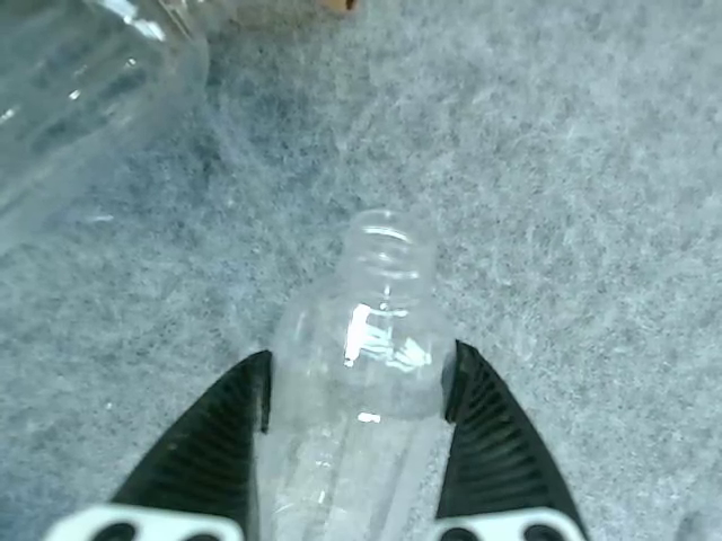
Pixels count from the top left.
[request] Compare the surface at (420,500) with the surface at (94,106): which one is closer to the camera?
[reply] surface at (94,106)
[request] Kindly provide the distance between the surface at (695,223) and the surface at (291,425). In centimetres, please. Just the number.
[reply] 16.0
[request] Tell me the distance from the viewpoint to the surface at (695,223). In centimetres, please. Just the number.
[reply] 18.8
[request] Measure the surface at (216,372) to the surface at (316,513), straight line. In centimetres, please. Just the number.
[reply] 5.4
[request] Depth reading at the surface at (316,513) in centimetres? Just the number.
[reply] 16.0
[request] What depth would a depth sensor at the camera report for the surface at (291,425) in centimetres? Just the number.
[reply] 14.7
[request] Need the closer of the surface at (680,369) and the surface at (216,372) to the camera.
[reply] surface at (216,372)
